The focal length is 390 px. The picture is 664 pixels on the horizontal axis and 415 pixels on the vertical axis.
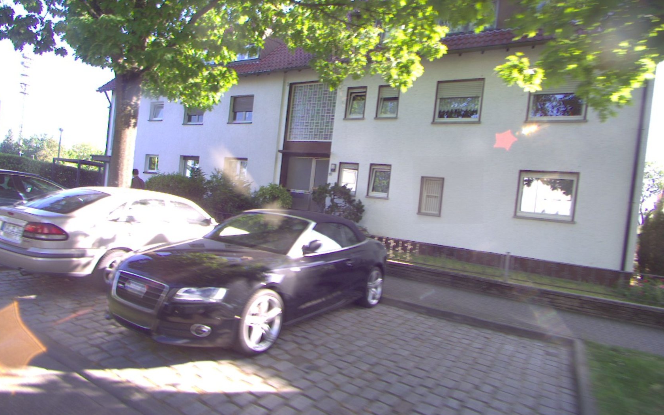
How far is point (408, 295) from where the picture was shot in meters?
6.99

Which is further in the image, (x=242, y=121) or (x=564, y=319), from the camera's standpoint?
(x=242, y=121)

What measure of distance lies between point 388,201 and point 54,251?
35.9ft

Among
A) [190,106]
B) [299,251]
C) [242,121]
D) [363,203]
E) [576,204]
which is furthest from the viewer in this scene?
[242,121]

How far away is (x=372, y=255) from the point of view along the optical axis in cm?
594

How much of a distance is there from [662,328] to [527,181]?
6.51 metres

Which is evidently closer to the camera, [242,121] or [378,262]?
[378,262]

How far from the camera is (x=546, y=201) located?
12085 millimetres

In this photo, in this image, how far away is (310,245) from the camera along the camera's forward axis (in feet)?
15.2

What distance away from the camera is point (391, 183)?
14098 millimetres

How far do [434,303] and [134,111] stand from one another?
7439 mm

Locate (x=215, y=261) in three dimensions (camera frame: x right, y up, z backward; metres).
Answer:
(-1.18, -0.53, -3.87)

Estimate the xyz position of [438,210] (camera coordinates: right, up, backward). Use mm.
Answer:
(3574, -111, -13219)

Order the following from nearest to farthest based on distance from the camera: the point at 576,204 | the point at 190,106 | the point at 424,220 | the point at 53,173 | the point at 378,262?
the point at 378,262 → the point at 190,106 → the point at 576,204 → the point at 424,220 → the point at 53,173

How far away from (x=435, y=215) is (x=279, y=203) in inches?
235

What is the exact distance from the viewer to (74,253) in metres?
4.87

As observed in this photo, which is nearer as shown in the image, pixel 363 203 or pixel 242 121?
pixel 363 203

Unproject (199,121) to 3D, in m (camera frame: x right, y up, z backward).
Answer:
(-7.47, 4.69, -21.83)

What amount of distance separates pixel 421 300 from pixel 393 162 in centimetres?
814

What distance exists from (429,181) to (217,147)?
33.4ft

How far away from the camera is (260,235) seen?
4749 millimetres

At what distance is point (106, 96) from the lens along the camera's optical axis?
74.1 ft

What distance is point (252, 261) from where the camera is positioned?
3.95 m
